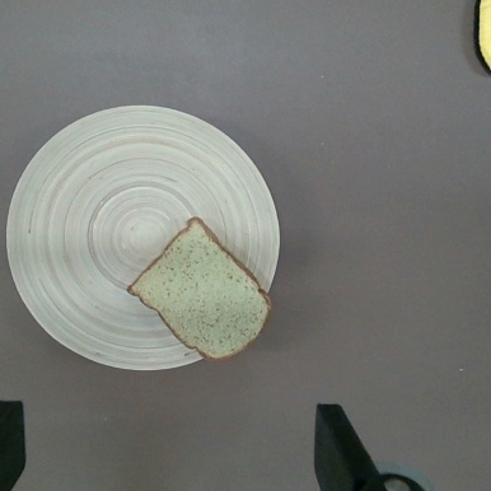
[request] Does the part of the plate at (87, 235) fall inside the right half of the frame? Return JSON.
[reply] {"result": "no"}
[request] Is the horizontal gap from the plate at (87, 235) to the left edge bigger than half the image width? Return JSON.
[reply] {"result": "no"}
